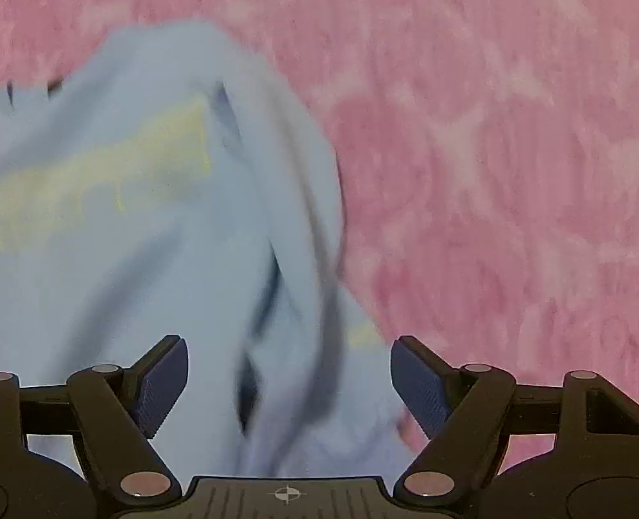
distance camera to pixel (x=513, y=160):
340 millimeters
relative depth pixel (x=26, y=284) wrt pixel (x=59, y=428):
286 millimeters
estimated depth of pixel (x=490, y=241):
321 millimeters
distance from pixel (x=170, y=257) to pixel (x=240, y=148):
102 millimeters
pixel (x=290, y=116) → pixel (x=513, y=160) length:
182 millimeters
